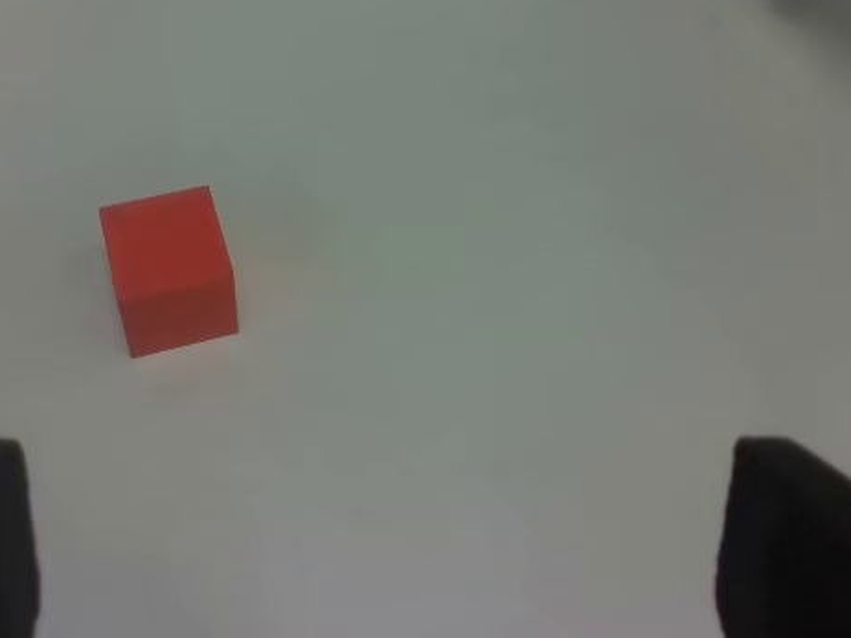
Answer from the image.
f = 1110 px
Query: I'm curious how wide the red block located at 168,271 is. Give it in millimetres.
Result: 40 millimeters.
